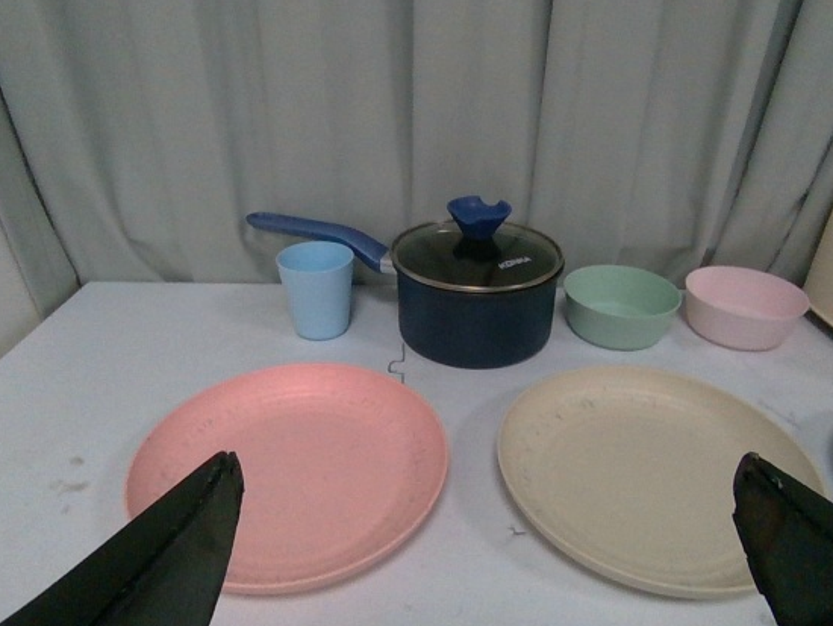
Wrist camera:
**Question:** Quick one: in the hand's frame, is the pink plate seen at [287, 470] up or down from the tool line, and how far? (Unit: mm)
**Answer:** For the arm to point straight at the pink plate seen at [287, 470], its up/down shift in the end effector's frame is 252 mm down.

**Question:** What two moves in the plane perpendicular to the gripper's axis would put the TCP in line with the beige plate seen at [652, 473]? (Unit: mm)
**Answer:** It's 164 mm right and 248 mm down in the gripper's frame.

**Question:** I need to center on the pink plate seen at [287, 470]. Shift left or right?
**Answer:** left

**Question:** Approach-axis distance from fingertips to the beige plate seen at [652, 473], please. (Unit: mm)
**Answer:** Roughly 258 mm ahead of the tips.

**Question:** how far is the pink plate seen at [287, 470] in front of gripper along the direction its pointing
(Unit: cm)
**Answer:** I'd say 26.6 cm.

